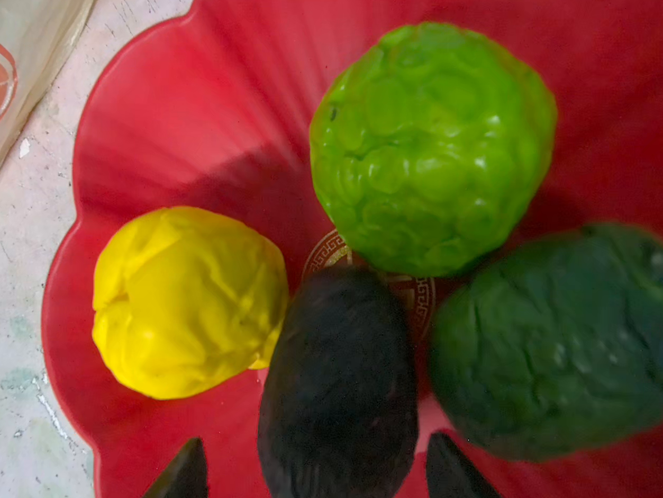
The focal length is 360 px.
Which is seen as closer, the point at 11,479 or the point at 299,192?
the point at 299,192

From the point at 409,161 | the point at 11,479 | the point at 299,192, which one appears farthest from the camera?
the point at 11,479

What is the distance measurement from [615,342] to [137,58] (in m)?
0.176

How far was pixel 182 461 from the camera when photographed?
0.266 feet

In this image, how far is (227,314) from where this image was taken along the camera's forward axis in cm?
11.1

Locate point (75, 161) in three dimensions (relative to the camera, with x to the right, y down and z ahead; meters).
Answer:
(-0.107, -0.034, 0.141)

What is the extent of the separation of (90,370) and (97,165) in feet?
0.269

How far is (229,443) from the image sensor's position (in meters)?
0.160

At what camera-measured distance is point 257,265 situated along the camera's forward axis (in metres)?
0.121

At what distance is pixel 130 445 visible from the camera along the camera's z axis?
0.143 meters

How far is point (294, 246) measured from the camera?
0.168m

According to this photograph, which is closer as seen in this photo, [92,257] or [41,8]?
[92,257]

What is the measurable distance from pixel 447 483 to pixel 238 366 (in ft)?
0.232

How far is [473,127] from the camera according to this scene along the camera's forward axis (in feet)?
0.287

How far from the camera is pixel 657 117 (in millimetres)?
107

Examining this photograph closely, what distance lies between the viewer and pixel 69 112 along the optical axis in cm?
21.3

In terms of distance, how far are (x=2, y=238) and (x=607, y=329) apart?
316 mm

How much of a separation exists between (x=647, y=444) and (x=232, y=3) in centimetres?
19.3

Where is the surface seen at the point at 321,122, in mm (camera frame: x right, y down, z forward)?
(-3, -37, 112)

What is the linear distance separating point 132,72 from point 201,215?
71mm

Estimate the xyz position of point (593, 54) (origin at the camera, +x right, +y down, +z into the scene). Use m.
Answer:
(0.080, -0.056, 0.114)

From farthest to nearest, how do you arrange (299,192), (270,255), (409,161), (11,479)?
(11,479) → (299,192) → (270,255) → (409,161)

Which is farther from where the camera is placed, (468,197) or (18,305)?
(18,305)
